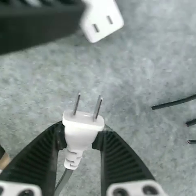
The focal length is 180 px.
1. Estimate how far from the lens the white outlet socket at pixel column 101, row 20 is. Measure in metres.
0.14 m
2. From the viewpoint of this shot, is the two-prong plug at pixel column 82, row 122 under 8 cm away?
no
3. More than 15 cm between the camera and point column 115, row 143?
no
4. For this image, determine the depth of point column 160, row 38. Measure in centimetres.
17 cm
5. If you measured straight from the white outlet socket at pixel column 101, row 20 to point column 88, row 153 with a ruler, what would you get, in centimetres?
14 cm
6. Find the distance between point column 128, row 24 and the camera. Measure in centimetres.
16 cm
